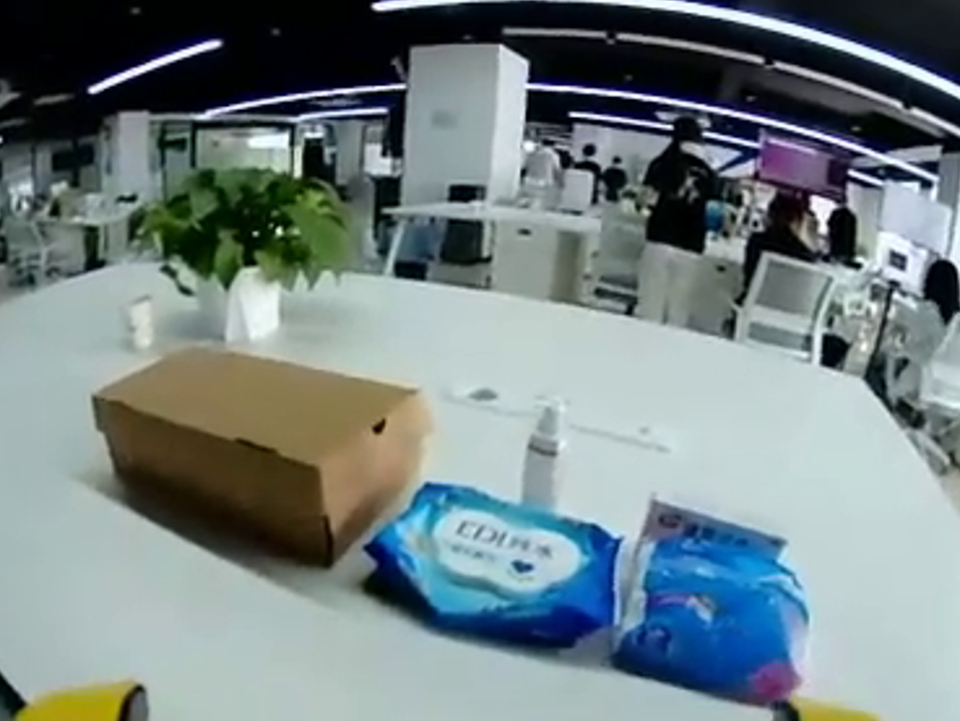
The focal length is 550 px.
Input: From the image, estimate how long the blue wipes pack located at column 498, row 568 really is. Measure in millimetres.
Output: It's 169 mm long.
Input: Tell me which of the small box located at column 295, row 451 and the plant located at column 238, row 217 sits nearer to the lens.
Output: The nearer one is the small box.
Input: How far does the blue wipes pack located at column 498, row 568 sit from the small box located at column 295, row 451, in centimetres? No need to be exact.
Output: Estimated: 16 cm.
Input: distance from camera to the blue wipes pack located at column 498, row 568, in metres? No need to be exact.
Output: Approximately 0.38 m.
